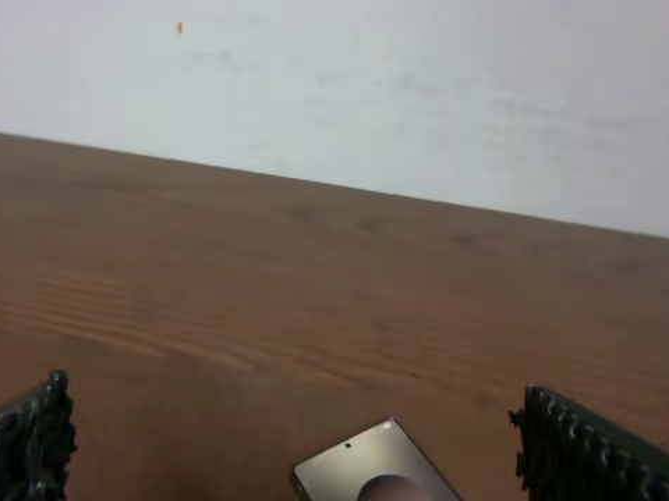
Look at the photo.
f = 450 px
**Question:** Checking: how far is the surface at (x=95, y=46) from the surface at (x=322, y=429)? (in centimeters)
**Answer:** About 52.4 centimetres.

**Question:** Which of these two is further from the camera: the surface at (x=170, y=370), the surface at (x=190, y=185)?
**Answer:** The surface at (x=190, y=185).

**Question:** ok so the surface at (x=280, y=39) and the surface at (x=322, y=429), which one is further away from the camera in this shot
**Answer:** The surface at (x=280, y=39).

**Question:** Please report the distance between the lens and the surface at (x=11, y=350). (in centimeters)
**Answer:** About 28.9 centimetres.

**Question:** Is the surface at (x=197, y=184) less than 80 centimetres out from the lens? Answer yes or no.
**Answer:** Yes.

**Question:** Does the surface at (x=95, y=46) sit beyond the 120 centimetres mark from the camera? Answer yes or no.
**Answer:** No.

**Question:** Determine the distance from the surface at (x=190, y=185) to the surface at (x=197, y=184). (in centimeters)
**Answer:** About 1.0 centimetres.

